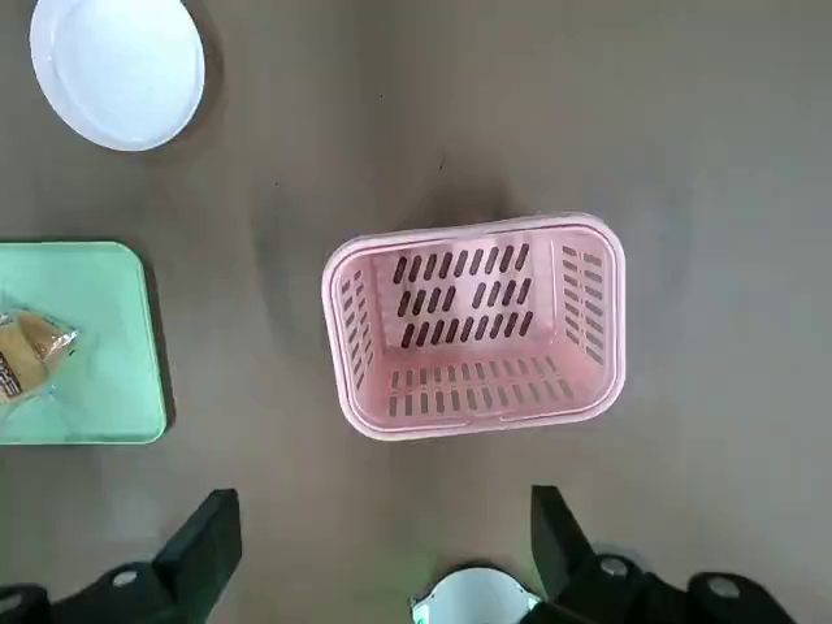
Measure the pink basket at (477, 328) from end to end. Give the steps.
Real size ~ 27.1 cm
Edge pixels: (331, 342), (623, 312)
Apparent size = sqrt((623 - 331)**2 + (342 - 312)**2) = 294 px
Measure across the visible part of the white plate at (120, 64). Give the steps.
Real size ~ 18.2 cm
Edge pixels: (37, 75), (203, 75)
Apparent size = 203 - 37 = 166 px
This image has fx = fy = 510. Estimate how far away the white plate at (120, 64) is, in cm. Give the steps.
Depth = focal length * real size / apparent size = 510 * 18.2 / 166 = 55.9 cm
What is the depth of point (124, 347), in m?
0.633
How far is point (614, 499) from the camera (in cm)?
68.1
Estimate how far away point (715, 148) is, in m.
0.562
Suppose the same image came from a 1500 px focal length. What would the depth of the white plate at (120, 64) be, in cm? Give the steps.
Depth = focal length * real size / apparent size = 1500 * 18.2 / 166 = 164.5 cm
